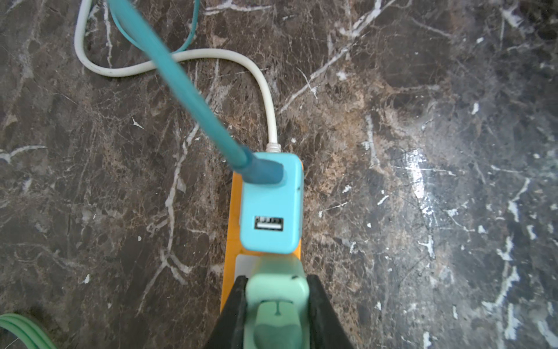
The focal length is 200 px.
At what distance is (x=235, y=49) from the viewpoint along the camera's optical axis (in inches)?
7.44

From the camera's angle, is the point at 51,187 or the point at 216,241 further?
the point at 51,187

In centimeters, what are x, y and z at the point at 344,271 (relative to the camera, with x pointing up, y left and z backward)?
(-6.6, -5.0, -14.3)

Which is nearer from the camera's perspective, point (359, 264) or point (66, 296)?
point (359, 264)

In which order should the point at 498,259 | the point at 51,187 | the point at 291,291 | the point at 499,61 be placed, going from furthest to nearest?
the point at 51,187 > the point at 499,61 > the point at 498,259 > the point at 291,291

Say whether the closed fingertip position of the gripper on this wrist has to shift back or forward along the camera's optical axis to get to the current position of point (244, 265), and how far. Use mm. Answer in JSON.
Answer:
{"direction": "forward", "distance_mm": 30}

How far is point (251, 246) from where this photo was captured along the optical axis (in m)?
0.08

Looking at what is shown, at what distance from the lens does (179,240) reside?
164 millimetres

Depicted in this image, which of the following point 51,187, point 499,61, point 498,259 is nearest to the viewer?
point 498,259

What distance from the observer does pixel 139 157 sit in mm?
183

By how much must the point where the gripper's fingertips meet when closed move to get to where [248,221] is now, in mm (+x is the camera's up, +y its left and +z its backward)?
(33, 11, 13)

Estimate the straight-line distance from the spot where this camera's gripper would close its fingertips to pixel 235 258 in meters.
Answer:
0.04

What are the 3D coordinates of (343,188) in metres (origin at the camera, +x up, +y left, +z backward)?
(-0.010, -0.052, -0.153)

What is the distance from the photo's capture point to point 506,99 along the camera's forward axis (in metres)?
0.15

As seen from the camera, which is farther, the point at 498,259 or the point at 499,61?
the point at 499,61

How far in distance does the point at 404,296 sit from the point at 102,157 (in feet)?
0.92

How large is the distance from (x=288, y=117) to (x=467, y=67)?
0.15m

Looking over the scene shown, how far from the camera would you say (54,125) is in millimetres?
204

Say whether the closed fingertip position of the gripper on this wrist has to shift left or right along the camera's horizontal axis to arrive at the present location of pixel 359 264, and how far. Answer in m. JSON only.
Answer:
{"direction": "right", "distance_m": 0.061}

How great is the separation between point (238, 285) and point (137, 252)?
0.14 m

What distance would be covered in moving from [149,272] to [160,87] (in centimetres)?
16.1

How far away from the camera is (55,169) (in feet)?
0.64

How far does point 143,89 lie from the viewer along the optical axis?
0.644 ft

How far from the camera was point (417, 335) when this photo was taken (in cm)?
13.1

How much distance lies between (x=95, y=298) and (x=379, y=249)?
0.774ft

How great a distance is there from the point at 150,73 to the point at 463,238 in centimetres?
30.0

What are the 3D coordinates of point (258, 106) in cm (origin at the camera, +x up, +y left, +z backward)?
(5.8, 1.6, -17.6)
